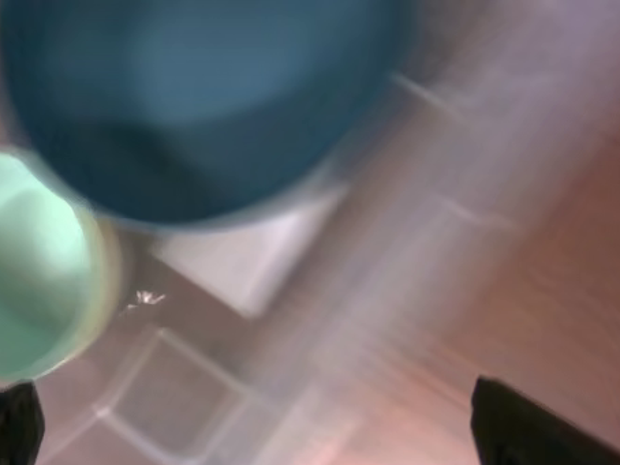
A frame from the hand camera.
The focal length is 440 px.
Suppose the image is mirrored across its vertical midline. Is the blue bowl located at (187, 101) then left or right of centre?
Options: left | right
right
If you cut the photo in half but wanted to keep the part of the blue bowl located at (187, 101), which half would you throw away, left or right?
Options: left | right
right
The green bowl located at (8, 270) sits toward which compass direction, west or east, if this photo was taken with the camera level and looking south?
Options: west | east
east
